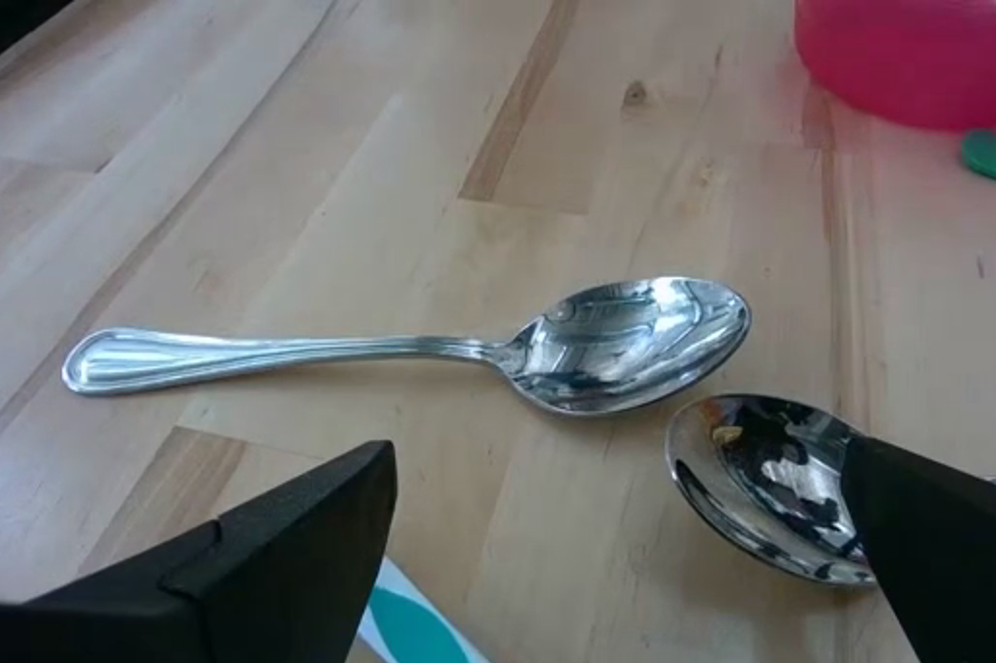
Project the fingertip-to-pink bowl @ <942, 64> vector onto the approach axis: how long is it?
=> ~11.9 cm
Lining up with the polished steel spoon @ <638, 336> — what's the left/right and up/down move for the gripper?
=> Right 0.8 cm, then up 0.8 cm
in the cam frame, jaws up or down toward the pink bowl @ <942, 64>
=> Up
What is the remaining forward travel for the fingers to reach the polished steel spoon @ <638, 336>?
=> ~4.8 cm
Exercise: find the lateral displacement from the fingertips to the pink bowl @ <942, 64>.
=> Right 10.9 cm
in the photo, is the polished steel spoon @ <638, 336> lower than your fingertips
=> No
